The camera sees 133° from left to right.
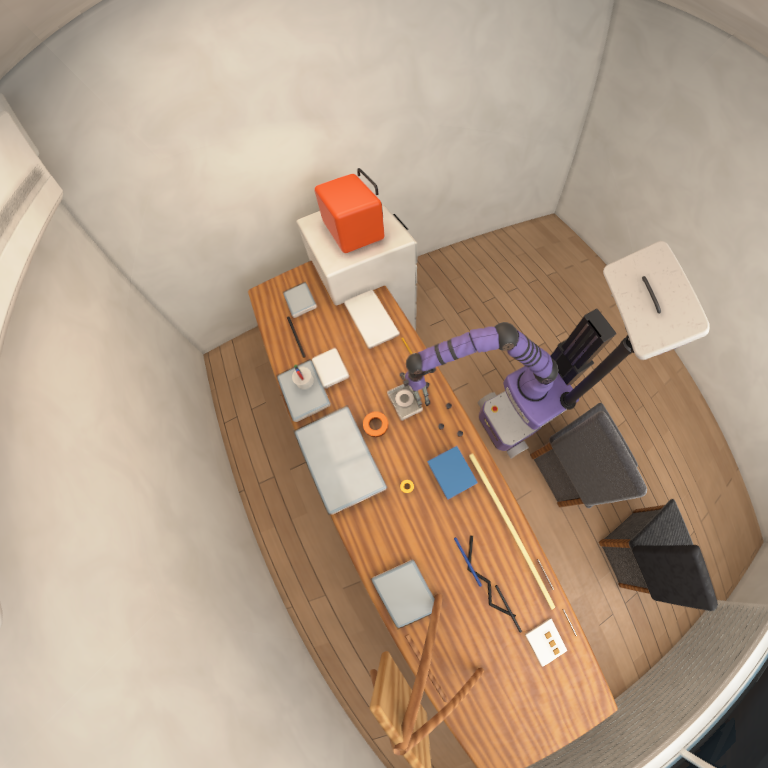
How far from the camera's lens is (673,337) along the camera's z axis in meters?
0.611

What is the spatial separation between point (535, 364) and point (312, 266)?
57.48 inches

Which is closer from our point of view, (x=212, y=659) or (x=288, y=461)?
(x=212, y=659)

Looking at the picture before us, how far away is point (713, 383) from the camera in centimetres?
198.7

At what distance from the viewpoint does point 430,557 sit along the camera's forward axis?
4.214 ft

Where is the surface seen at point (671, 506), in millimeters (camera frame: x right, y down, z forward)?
(1842, 785, 1458)

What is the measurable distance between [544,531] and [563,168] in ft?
10.887

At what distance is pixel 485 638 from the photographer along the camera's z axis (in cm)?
110.8

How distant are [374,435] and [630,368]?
7.771 feet

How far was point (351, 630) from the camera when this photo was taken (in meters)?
1.759

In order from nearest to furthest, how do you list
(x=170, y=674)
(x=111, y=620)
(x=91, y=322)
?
(x=111, y=620)
(x=170, y=674)
(x=91, y=322)

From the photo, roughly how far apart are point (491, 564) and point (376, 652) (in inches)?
46.90

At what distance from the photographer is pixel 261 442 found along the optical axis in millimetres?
2321

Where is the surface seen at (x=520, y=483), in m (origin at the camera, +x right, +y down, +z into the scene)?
(0.935, 0.681, 2.074)

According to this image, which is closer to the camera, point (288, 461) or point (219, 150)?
point (219, 150)

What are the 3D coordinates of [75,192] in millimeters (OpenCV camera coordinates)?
(-1658, -1029, 1009)

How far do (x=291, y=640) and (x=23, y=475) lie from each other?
1.797m

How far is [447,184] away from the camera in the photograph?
228.4cm

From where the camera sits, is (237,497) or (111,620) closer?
(111,620)

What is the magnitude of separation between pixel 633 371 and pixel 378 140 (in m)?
2.702

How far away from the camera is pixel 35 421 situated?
0.674 metres

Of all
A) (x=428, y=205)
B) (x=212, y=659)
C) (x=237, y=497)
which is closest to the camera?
(x=212, y=659)

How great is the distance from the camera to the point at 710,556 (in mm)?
1580
